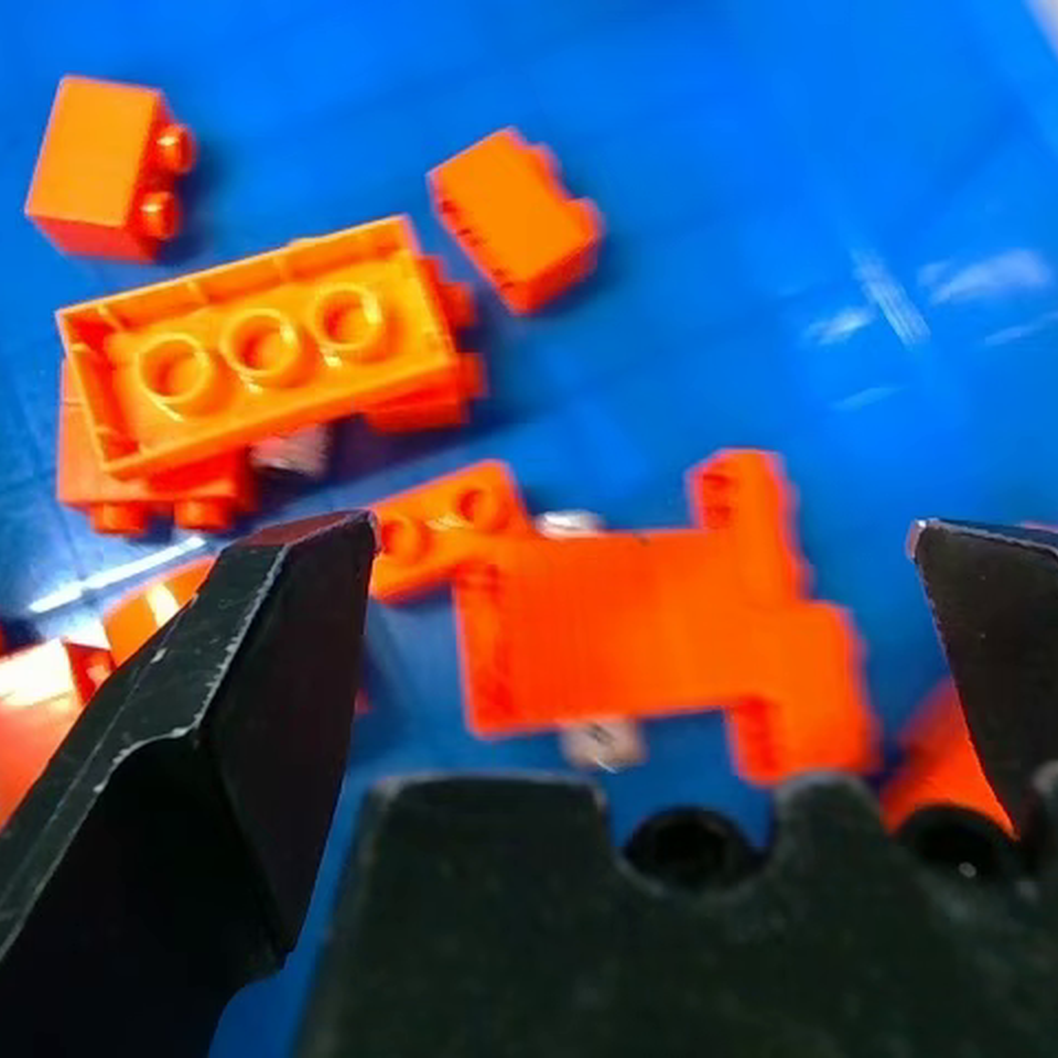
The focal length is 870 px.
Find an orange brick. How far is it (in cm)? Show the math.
Position in the image: (115, 153)
Edge pixels: (94, 254), (130, 86)
Size in the image = √((130 - 94)² + (254 - 86)²) = 172 px
Physical size ≈ 3.3 cm
Depth = focal length × physical size / size in the image = 870 × 3.3 / 172 = 16.7 cm
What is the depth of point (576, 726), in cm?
14.4
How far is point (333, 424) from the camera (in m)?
0.163
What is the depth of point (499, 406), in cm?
16.9
